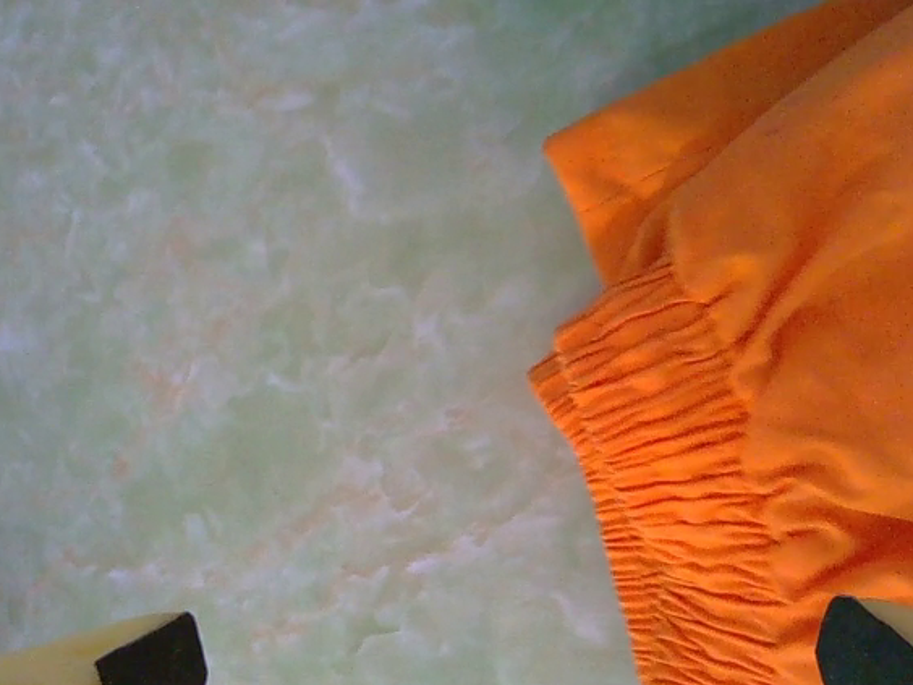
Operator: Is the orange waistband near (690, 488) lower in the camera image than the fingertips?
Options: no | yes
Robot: no
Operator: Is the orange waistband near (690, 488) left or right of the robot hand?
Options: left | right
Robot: right
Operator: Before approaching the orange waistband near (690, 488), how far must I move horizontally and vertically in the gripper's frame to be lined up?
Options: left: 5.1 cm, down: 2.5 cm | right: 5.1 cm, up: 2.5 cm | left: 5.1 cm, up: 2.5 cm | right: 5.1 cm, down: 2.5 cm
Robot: right: 5.1 cm, down: 2.5 cm
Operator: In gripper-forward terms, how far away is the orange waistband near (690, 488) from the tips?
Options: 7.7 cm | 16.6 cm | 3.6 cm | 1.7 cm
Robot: 7.7 cm
